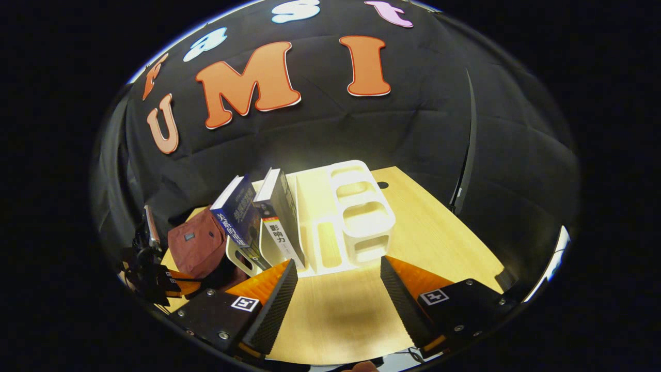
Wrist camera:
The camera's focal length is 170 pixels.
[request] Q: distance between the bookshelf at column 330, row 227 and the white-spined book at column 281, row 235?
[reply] Straight line: 20.9 centimetres.
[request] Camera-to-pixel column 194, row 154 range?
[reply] I'd say 50.0 centimetres.
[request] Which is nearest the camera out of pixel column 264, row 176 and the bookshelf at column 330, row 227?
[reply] The bookshelf at column 330, row 227, it seems.
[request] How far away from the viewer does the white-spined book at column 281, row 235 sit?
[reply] Roughly 29.5 centimetres.
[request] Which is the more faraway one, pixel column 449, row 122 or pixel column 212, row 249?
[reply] It would be pixel column 449, row 122.
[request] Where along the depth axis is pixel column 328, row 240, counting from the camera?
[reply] Estimated at 44.0 centimetres.
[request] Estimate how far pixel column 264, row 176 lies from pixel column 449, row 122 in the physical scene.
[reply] Around 84.0 centimetres.
